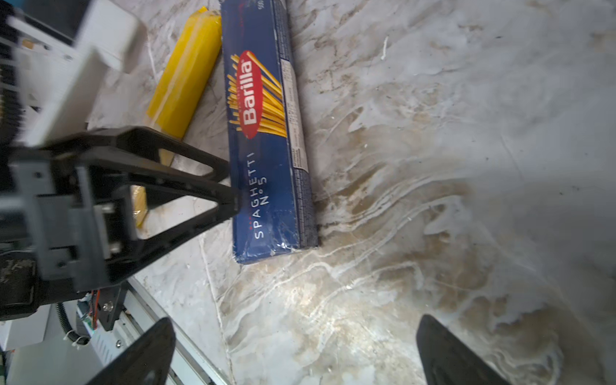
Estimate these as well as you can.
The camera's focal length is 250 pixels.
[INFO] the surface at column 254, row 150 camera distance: 0.21 meters.
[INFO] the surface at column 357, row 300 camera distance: 0.19 meters.
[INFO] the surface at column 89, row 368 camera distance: 0.36 meters.
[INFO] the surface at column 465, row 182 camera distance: 0.16 meters.
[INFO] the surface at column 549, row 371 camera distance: 0.14 meters.
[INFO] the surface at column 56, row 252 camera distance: 0.12 meters.
